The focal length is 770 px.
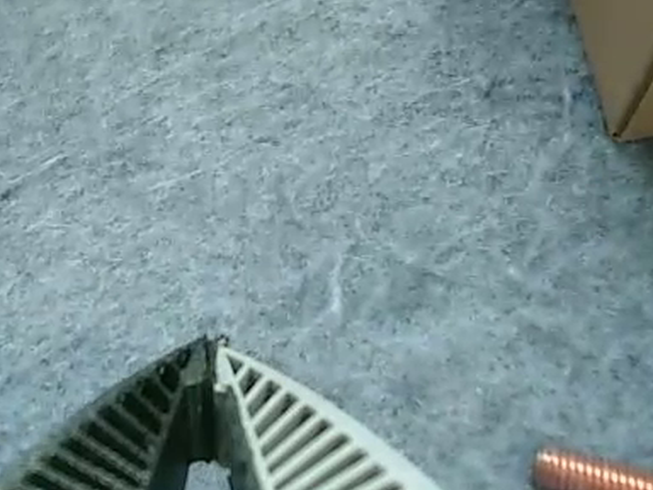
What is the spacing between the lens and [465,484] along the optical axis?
156 mm

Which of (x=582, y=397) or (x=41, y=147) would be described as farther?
(x=41, y=147)

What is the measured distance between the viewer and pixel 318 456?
0.100 meters

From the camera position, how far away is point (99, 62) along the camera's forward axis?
8.27 inches

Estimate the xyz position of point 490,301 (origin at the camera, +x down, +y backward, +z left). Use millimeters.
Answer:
(12, -171, -35)

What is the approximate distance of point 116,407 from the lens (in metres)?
0.107

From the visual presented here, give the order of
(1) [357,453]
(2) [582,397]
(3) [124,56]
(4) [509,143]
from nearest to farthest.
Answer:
(1) [357,453], (2) [582,397], (4) [509,143], (3) [124,56]

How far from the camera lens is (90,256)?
0.186m

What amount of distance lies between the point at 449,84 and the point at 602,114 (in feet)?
0.119

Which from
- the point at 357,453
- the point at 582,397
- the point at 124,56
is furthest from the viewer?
the point at 124,56

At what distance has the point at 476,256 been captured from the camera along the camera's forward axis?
175 millimetres

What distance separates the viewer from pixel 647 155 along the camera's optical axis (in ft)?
0.595

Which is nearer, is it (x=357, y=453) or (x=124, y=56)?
(x=357, y=453)

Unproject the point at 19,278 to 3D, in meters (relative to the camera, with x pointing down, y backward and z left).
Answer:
(0.008, -0.186, 0.076)

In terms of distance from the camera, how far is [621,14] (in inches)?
6.65

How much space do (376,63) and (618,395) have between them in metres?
0.098

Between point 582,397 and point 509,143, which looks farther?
point 509,143

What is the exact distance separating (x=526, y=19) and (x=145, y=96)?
0.101m

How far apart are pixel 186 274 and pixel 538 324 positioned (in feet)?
0.262

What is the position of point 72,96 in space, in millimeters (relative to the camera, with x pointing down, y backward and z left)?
(-41, -207, 70)

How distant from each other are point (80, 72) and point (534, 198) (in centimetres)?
12.5

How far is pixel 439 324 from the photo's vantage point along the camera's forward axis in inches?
6.69

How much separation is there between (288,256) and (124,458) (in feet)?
0.281
